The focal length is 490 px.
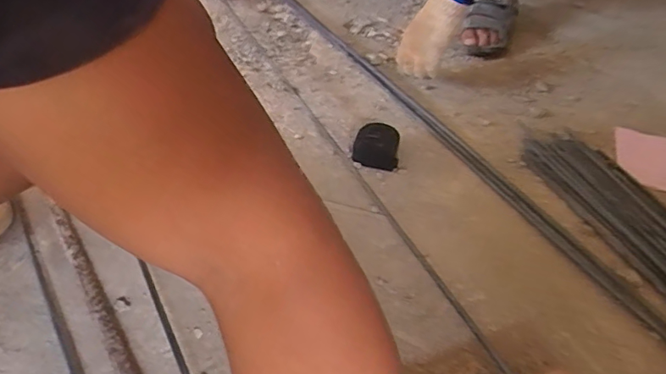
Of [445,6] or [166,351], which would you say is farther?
[445,6]

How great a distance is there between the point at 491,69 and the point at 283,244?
0.846 meters

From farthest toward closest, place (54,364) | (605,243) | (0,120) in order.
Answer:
1. (605,243)
2. (54,364)
3. (0,120)

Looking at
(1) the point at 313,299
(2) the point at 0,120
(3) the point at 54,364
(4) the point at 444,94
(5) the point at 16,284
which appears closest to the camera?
(2) the point at 0,120

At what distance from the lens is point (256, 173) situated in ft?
0.654

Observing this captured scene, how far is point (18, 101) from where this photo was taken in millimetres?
153

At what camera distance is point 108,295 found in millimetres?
511

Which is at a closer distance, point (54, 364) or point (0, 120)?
point (0, 120)

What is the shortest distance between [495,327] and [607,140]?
42.7cm

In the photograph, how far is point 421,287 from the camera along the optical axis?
544mm

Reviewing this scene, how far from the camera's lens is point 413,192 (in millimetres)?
661

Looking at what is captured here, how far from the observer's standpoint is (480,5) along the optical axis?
0.964m

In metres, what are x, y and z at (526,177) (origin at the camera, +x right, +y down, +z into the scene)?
(0.279, -0.014, 0.698)

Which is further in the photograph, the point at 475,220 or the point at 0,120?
the point at 475,220

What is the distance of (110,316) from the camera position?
1.574ft

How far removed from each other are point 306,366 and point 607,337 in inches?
17.49

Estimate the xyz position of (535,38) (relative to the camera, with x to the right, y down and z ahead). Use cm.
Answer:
(43.1, -31.6, 103.0)

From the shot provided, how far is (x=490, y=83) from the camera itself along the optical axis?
896mm

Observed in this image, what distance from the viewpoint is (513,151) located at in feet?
2.416

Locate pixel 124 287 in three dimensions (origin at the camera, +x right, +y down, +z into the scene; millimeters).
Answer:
(-222, 107, 516)

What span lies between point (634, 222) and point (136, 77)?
0.658 meters

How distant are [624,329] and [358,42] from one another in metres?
0.699

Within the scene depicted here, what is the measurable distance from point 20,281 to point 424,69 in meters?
0.628
